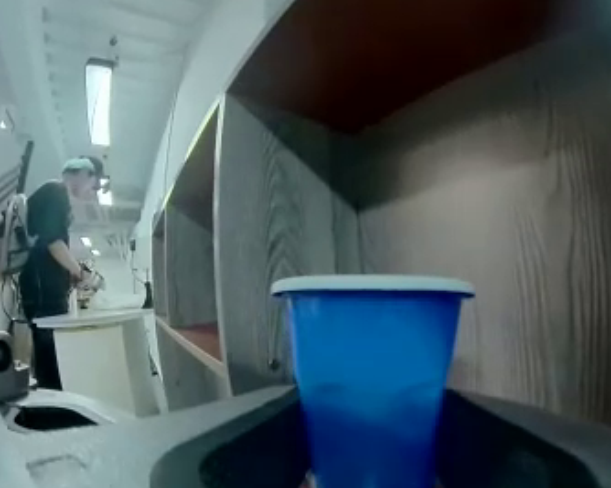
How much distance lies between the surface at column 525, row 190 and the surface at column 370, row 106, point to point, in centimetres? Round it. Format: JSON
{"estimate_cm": 15}
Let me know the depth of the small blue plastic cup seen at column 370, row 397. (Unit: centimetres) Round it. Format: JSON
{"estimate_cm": 7}
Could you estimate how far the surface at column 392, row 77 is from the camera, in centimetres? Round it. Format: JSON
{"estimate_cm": 18}
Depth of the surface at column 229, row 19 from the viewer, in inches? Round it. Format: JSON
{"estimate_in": 34}
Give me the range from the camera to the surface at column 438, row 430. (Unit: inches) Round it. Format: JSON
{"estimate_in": 3}
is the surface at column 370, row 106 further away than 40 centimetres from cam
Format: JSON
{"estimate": false}
